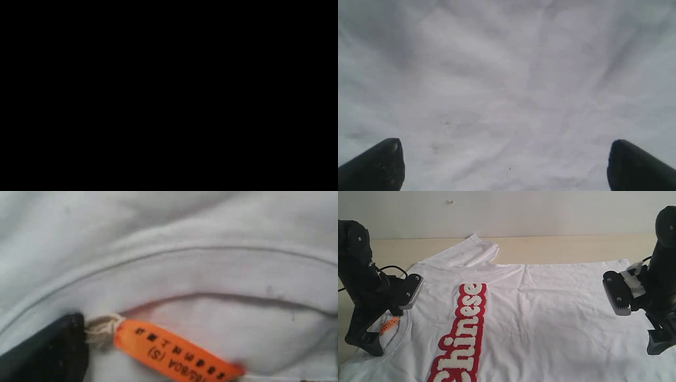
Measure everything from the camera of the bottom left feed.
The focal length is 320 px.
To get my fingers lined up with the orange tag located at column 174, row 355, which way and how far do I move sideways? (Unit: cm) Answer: 1.3 centimeters to the left
